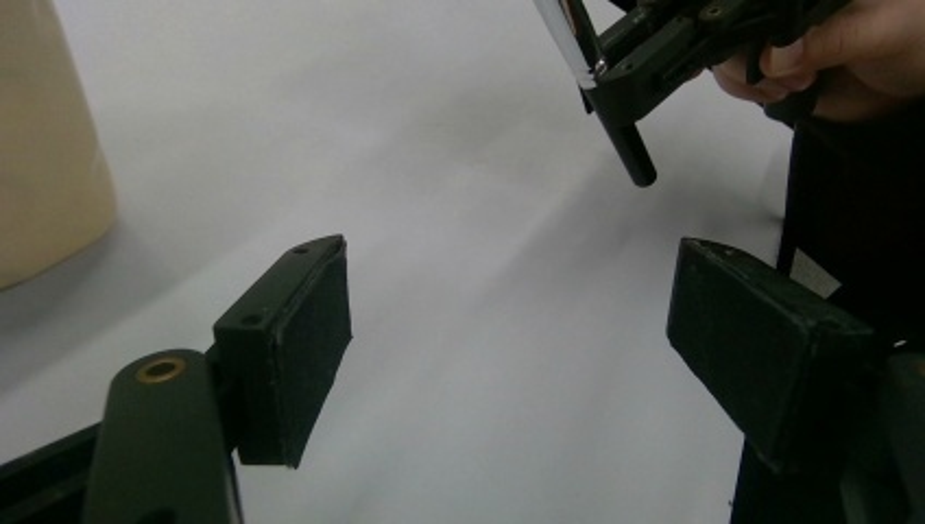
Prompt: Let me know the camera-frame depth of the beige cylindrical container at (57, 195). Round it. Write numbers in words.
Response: Fifteen centimetres.

